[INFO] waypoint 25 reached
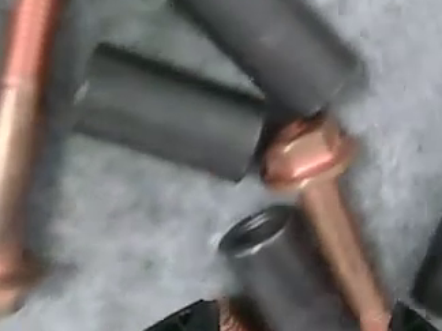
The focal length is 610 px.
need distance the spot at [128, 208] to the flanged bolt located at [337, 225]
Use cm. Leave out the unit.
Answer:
4.6
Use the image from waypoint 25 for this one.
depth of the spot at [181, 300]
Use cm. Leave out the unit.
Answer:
14.4
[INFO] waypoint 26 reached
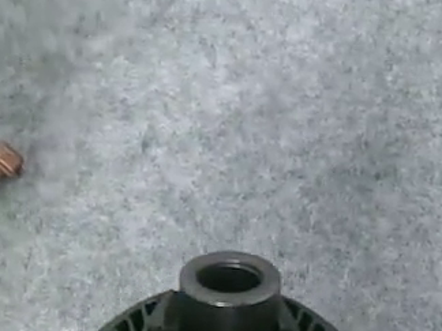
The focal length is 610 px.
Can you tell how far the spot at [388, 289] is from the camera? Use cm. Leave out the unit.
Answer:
26.0
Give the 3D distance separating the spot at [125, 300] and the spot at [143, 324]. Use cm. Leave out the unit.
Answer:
15.7
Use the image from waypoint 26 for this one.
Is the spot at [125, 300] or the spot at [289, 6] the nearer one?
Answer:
spot at [125, 300]
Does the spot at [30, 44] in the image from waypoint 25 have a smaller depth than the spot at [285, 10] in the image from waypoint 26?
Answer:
yes
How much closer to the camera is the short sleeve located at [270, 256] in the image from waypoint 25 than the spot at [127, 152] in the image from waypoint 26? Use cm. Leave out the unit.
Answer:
16.9
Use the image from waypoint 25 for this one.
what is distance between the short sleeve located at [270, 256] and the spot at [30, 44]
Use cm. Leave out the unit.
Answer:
6.2
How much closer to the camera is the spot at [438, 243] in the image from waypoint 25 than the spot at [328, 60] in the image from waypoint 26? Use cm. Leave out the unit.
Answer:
16.6
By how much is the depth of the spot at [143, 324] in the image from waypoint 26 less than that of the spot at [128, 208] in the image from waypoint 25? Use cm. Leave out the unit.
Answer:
2.1
